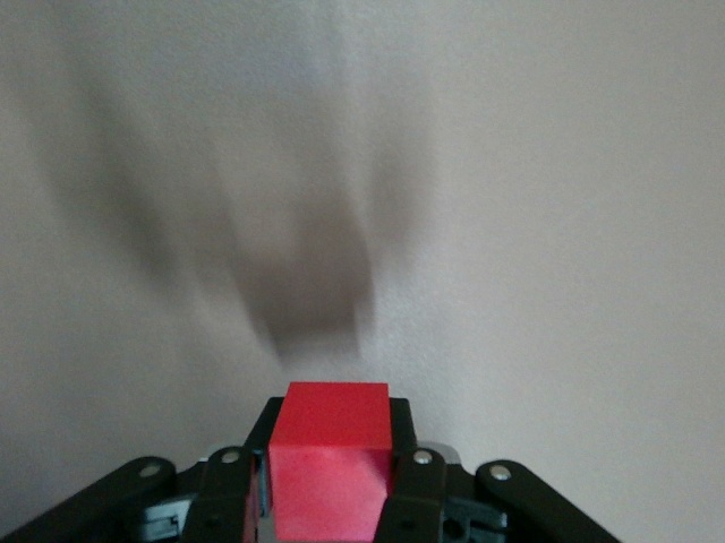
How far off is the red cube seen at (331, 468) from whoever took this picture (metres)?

It's about 0.115 metres away.

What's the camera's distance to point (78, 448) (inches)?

Roughly 7.8 inches.

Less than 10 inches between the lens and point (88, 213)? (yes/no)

Yes

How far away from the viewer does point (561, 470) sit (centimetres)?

Depth: 23.2 centimetres.

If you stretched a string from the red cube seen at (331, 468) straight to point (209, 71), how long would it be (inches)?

Estimated: 5.4 inches.

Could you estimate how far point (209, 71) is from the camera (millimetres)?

Its depth is about 154 millimetres.

